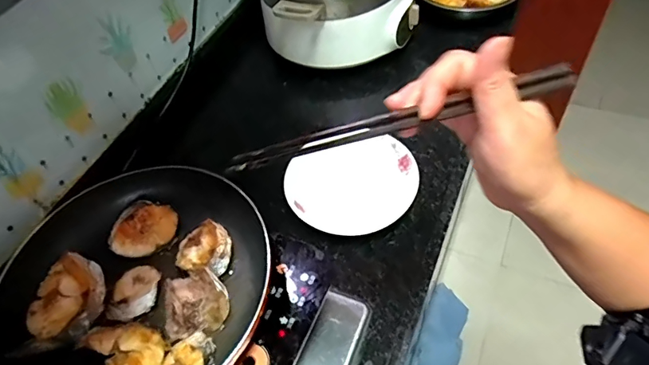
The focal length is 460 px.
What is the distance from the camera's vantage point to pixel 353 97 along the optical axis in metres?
0.840

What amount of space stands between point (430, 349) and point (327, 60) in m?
0.853

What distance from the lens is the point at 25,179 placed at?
639 mm

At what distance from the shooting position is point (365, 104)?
2.758 feet

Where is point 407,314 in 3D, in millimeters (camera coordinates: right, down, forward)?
(105, 167, 581)

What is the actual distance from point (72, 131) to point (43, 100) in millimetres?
66

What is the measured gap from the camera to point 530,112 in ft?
0.888

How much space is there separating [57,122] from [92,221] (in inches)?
8.24

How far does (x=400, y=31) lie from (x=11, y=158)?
0.641 metres

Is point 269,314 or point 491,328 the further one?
point 491,328

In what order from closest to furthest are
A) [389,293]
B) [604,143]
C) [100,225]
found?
1. [100,225]
2. [389,293]
3. [604,143]

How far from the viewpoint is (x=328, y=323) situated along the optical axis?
22.41 inches

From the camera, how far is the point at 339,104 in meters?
0.844

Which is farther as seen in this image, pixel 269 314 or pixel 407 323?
pixel 407 323

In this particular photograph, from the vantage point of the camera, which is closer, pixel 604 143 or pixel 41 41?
pixel 41 41

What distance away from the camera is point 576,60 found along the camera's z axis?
1444 mm

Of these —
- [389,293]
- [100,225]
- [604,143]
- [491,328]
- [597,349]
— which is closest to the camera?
[597,349]

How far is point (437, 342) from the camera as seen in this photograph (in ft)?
4.187

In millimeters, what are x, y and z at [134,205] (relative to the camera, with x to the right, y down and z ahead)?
(-229, 27, 553)

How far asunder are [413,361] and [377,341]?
0.748 meters

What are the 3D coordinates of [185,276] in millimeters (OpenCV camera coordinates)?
(-152, 103, 502)

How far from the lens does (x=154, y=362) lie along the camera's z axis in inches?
17.26

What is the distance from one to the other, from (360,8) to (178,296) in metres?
0.548
